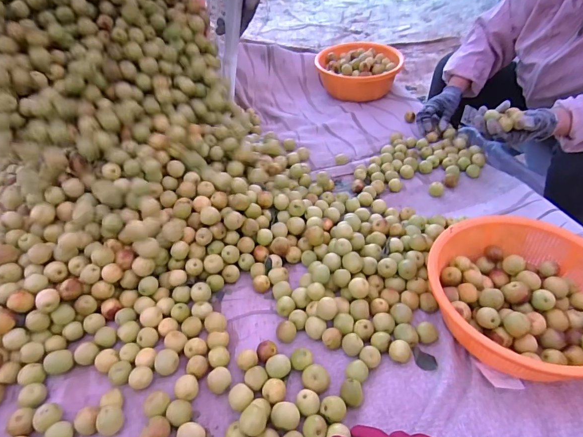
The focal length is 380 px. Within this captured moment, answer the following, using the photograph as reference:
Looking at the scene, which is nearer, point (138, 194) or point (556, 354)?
point (556, 354)

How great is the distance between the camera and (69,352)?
533mm

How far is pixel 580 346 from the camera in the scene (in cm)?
50.6

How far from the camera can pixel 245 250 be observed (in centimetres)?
66.1

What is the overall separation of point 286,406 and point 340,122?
0.801m

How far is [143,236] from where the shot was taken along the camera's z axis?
0.583m

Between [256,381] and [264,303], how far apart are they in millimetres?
139

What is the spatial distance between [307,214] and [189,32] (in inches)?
18.04

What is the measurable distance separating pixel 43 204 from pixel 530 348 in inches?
29.96

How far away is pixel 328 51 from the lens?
124.7 cm

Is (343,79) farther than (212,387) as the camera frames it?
Yes

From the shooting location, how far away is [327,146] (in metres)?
0.964

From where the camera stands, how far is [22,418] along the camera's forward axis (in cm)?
46.1

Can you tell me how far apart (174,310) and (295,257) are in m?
0.214

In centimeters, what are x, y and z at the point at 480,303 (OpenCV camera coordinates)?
(27.6, 12.4, 54.9)

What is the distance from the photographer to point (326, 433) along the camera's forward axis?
1.436ft

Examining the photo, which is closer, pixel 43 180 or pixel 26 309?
pixel 26 309

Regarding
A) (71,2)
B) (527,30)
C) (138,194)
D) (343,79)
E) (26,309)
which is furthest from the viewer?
(343,79)

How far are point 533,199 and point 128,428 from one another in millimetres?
805

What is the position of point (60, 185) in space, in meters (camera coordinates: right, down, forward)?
(-0.389, -0.056, 0.651)

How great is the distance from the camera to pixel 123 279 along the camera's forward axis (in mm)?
597

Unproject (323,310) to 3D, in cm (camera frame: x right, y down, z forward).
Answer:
(4.7, 13.3, 55.0)

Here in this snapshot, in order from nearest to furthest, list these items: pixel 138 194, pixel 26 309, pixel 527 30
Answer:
pixel 26 309 < pixel 138 194 < pixel 527 30
